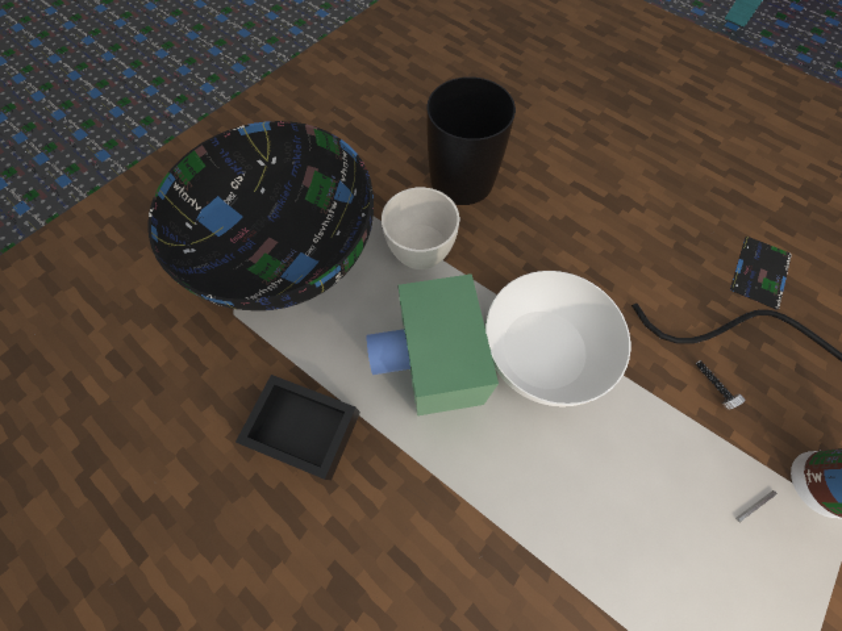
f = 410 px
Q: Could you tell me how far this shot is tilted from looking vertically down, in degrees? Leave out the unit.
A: 23
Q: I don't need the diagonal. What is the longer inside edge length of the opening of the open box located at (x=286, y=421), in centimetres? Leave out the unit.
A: 7.7
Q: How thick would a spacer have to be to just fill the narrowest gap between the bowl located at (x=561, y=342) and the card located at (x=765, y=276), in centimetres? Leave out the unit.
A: 17.4
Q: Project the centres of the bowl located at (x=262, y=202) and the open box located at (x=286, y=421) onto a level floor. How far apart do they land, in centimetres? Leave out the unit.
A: 22.2
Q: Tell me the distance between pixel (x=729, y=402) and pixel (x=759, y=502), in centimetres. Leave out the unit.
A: 9.2
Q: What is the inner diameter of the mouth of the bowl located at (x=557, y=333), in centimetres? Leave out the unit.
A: 13.8
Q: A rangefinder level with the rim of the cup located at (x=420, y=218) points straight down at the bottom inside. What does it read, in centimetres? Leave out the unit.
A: 5.4
